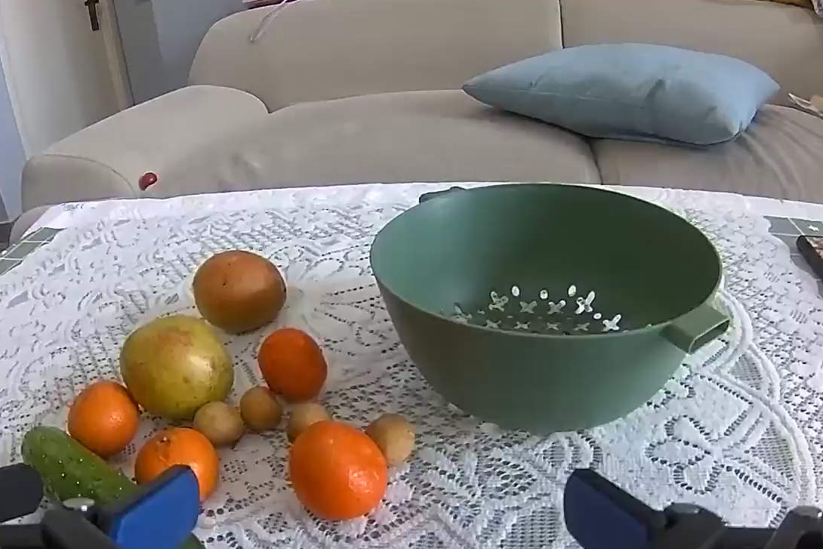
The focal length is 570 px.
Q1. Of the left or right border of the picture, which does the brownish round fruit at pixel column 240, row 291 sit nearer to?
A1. left

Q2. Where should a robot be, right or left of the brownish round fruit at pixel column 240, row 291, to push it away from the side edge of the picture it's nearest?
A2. left

